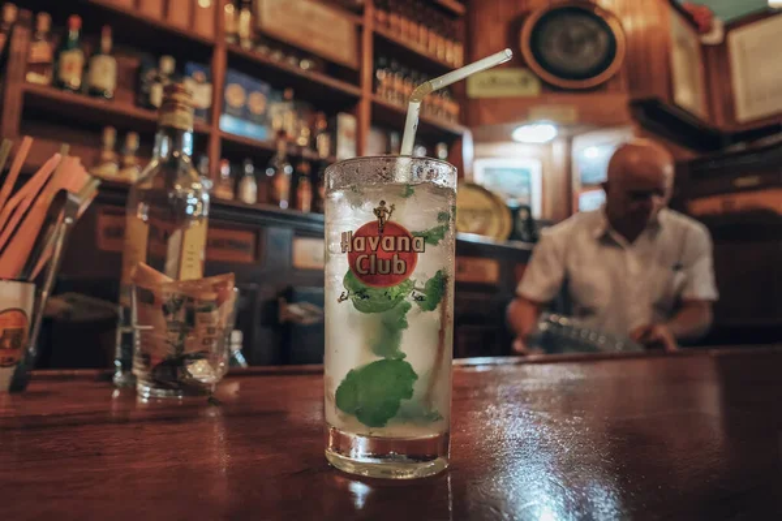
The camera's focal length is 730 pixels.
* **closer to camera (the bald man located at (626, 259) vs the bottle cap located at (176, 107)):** The bottle cap.
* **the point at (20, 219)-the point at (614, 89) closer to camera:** The point at (20, 219).
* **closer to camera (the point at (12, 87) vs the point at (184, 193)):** The point at (184, 193).
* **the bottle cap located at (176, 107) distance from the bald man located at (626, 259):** 117.3 cm.
